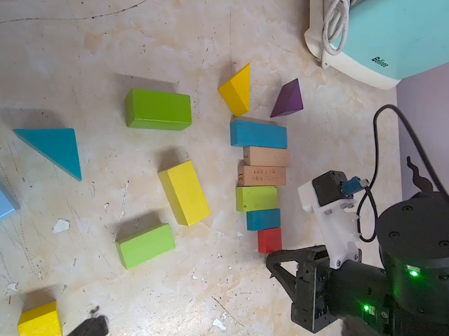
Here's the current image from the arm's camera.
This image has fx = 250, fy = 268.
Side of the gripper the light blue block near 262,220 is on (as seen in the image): right
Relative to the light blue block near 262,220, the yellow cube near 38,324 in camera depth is closer.
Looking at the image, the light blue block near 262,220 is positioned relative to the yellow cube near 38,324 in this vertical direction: up.
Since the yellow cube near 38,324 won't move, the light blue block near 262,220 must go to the left in the image to meet it.
